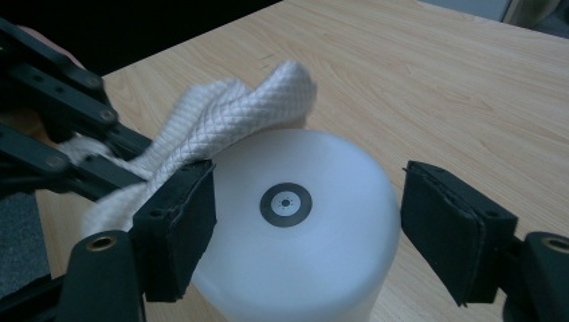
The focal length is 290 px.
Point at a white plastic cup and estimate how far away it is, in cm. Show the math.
Location: (295, 222)
Endpoints: (218, 226), (399, 226)
Size in pixels = 399 − 218 = 181 px
True size ≈ 5.7 cm
Depth = focal length × true size / size in pixels = 290 × 5.7 / 181 = 9.1 cm
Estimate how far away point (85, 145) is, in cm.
13.7
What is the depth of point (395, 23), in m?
0.442
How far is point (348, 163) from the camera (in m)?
0.107
